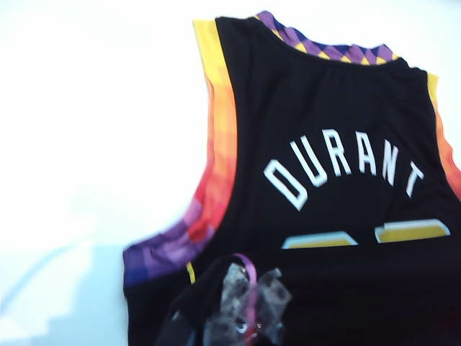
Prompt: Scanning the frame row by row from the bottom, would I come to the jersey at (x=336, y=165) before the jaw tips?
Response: no

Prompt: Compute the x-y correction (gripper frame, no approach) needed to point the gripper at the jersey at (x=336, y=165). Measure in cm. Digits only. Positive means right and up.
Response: (10.0, -6.1)

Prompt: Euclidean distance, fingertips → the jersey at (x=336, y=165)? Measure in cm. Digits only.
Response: 23.7

